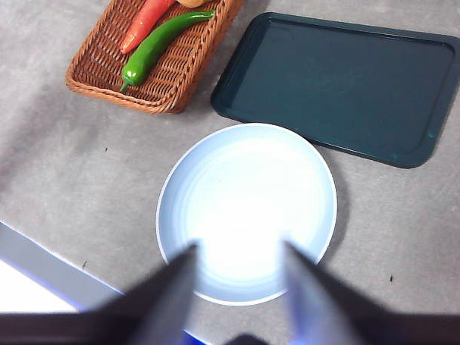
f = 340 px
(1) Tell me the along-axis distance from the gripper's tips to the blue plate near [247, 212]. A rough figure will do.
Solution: 0.24 m
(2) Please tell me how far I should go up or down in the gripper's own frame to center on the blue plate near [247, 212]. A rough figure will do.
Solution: down: 0.10 m
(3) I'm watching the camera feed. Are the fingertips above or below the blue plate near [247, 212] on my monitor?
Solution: below
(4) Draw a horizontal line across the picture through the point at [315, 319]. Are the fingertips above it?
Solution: yes
